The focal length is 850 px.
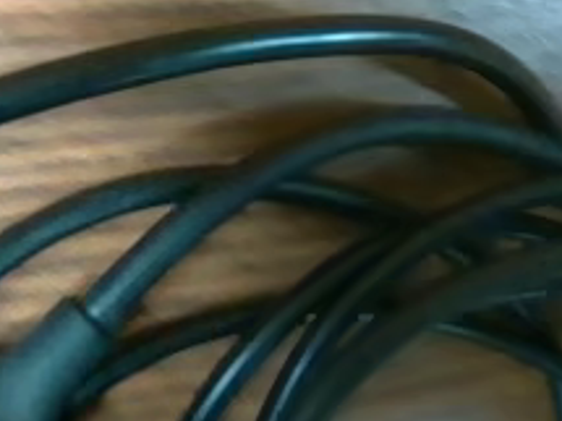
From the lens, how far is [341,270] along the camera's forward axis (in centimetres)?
8.9

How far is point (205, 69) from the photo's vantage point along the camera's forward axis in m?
0.082

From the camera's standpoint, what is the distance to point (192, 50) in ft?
0.263

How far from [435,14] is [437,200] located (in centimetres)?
2.1

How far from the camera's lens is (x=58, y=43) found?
0.080 meters

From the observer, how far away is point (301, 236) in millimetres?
94

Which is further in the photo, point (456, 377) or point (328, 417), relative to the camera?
point (456, 377)

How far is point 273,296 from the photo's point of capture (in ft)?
0.308

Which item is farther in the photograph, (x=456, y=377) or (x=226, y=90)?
(x=456, y=377)

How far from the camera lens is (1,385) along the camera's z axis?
0.253 ft

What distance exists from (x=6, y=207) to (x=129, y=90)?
16mm

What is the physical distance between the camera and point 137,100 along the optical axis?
0.084m

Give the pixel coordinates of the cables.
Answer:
[281, 213]

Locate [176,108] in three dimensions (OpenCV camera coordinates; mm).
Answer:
(-11, -10, 86)

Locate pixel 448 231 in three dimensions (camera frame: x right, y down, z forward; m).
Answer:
(0.017, 0.002, 0.090)

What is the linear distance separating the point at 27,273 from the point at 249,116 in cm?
2.8

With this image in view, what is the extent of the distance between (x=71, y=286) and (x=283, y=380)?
0.024 meters
